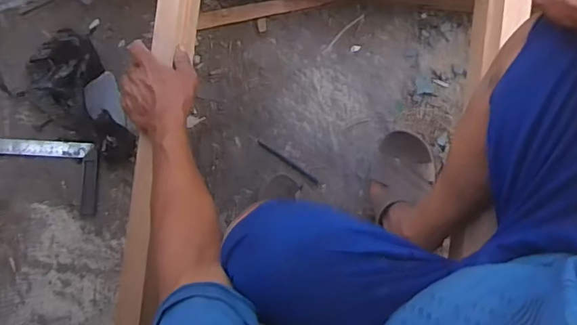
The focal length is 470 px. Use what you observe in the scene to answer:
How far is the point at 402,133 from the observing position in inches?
33.75

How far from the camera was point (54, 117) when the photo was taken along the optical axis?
840 millimetres

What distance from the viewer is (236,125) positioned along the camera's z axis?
0.872 metres

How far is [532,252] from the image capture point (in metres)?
0.496

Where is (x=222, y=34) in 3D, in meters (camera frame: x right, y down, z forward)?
(-0.124, -0.240, 0.881)

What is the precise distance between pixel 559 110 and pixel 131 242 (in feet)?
1.873

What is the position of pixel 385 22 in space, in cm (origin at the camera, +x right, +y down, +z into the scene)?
(18.3, -26.6, 89.2)

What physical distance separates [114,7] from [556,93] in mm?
738

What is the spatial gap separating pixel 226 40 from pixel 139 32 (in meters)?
0.162

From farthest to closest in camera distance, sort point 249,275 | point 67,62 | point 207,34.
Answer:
1. point 207,34
2. point 67,62
3. point 249,275

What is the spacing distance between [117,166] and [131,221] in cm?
20.7

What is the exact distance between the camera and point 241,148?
2.855ft

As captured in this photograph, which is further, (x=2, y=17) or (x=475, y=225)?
(x=2, y=17)

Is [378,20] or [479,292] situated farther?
[378,20]

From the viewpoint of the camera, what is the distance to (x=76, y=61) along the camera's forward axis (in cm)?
78.8

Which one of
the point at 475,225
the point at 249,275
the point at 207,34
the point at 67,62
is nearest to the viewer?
the point at 249,275

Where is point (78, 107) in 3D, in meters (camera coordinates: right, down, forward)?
(-0.358, -0.094, 0.802)

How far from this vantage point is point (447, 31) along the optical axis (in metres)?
0.891

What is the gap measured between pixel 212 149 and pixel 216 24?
236 millimetres

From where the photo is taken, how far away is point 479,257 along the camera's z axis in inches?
20.57

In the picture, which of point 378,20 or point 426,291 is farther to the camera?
point 378,20

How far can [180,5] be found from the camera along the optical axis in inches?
27.59

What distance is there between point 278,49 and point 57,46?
38.0cm
